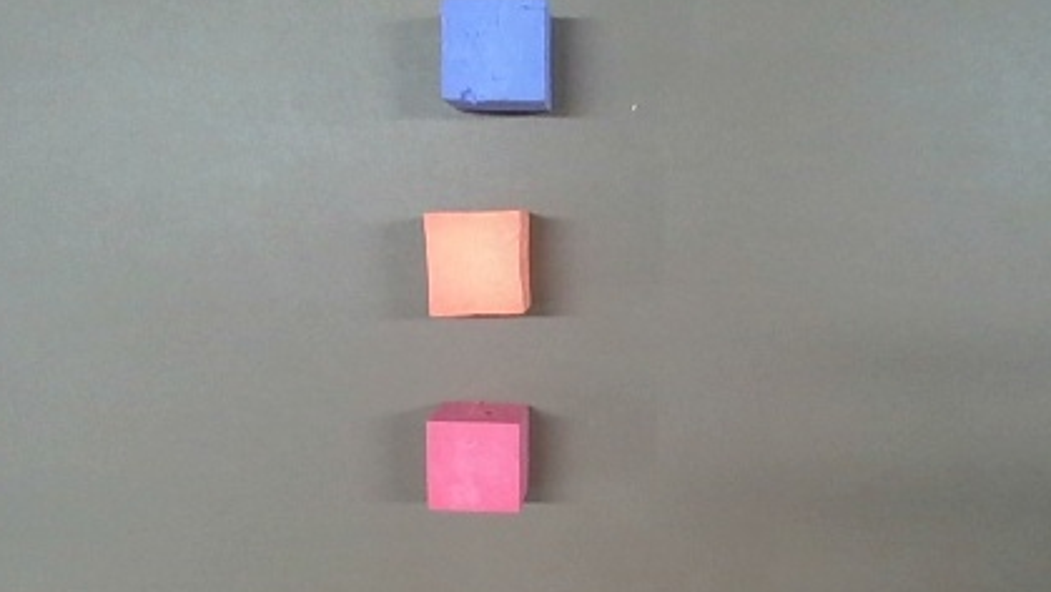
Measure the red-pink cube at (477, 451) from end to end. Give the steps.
Physical size ≈ 7.2 cm
Edges: (477, 402), (477, 510)
Size in pixels = 510 - 402 = 108 px
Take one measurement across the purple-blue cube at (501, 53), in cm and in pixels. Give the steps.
Physical size ≈ 6.3 cm
Edges: (442, 53), (550, 53)
Size in pixels = 550 - 442 = 108 px
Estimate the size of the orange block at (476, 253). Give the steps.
Physical size ≈ 6.1 cm
Edges: (476, 211), (476, 314)
Size in pixels = 314 - 211 = 103 px
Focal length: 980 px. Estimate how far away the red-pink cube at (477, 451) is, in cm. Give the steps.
Distance = focal length · physical size / size in pixels = 980 · 7.2 / 108 = 65.3 cm
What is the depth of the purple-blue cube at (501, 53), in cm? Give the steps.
Distance = focal length · physical size / size in pixels = 980 · 6.3 / 108 = 57.2 cm
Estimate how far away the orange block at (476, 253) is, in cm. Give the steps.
Distance = focal length · physical size / size in pixels = 980 · 6.1 / 103 = 58.0 cm
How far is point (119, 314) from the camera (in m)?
0.664
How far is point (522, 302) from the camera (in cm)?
59.1
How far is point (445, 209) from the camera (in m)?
0.642
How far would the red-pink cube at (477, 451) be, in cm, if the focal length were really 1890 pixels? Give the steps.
Distance = focal length · physical size / size in pixels = 1890 · 7.2 / 108 = 126.0 cm
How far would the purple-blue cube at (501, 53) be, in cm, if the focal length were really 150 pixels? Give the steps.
Distance = focal length · physical size / size in pixels = 150 · 6.3 / 108 = 8.8 cm
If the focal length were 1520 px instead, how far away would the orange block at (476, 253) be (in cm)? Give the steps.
Distance = focal length · physical size / size in pixels = 1520 · 6.1 / 103 = 90.0 cm
